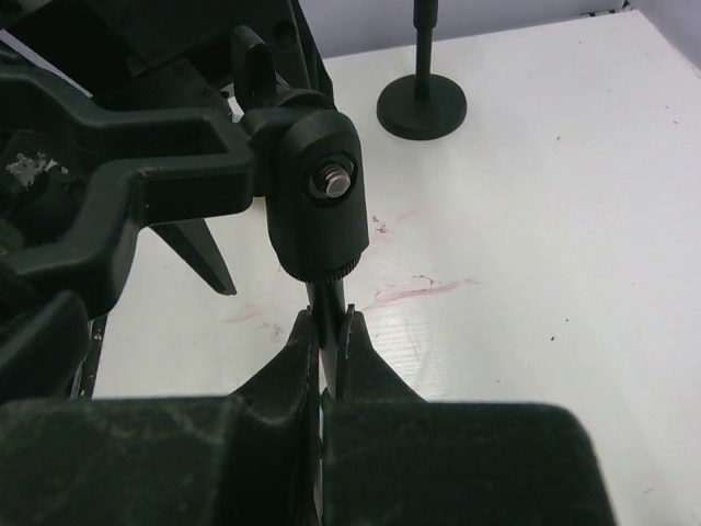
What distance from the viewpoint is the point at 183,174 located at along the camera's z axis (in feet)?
0.263

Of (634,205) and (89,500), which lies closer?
(89,500)

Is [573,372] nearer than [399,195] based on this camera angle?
Yes

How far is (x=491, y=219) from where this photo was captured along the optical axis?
441mm

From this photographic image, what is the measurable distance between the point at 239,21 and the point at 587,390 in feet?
1.163

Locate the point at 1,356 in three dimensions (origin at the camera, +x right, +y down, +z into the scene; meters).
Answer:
(-0.046, 0.012, 0.056)

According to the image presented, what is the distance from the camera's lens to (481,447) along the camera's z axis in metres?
0.032

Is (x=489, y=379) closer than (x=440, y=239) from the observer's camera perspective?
Yes

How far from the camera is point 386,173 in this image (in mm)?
487

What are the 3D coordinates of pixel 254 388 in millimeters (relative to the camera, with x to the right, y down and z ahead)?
(-19, 24, 84)

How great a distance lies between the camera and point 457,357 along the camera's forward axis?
0.369 m

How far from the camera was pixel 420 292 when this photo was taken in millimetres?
406

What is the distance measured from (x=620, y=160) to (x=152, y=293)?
516mm

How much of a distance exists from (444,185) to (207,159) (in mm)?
413

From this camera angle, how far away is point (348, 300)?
408 millimetres

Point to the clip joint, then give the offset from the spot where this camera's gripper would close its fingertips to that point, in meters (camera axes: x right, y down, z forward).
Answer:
(318,192), offset (-0.002, -0.036, -0.052)

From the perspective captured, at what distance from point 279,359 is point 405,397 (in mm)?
34

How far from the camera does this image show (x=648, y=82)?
1.725 ft
